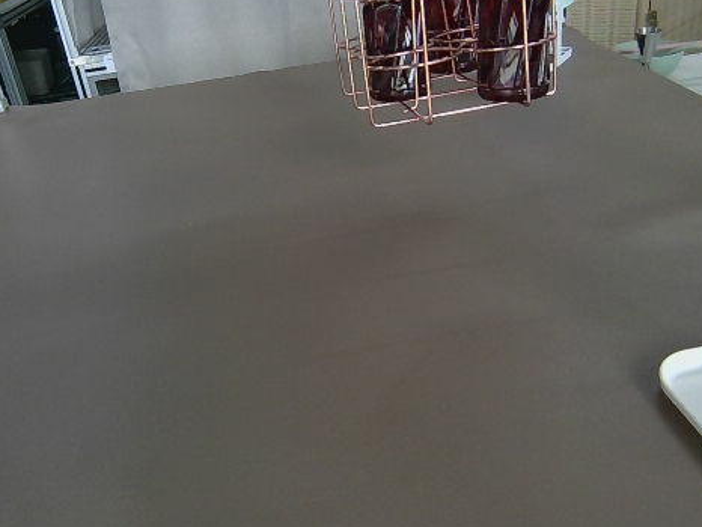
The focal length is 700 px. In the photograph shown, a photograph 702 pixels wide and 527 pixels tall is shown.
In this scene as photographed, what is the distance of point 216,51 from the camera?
1.98m

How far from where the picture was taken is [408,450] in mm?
490

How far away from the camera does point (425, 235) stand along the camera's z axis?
0.75m

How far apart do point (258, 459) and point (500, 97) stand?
0.34m

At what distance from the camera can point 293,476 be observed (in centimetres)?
48.0

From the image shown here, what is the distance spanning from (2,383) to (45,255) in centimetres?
24.2

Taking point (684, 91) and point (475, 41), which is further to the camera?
point (684, 91)

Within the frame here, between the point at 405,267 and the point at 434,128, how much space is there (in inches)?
15.25

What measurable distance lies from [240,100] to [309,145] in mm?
309

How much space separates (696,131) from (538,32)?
46.0 centimetres

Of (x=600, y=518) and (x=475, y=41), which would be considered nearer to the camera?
(x=600, y=518)

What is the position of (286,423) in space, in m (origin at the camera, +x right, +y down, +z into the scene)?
(-0.048, 0.119, 0.523)

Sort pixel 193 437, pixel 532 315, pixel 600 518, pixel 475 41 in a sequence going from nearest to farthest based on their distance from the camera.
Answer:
pixel 600 518 < pixel 193 437 < pixel 475 41 < pixel 532 315

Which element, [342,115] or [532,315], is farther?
[342,115]

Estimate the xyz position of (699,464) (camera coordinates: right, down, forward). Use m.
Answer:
(0.218, 0.126, 0.455)

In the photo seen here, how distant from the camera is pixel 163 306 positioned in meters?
0.68

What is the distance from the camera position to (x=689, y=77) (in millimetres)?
1383

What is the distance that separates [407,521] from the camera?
440mm

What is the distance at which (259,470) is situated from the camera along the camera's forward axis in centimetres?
48.7

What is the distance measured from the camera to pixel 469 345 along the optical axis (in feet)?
1.90

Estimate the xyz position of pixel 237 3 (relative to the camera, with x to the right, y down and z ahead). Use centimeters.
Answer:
(-32.1, -73.6, 192.5)

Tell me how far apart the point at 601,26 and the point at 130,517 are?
182.4 centimetres

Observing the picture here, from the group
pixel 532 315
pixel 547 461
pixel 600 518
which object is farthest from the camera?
pixel 532 315
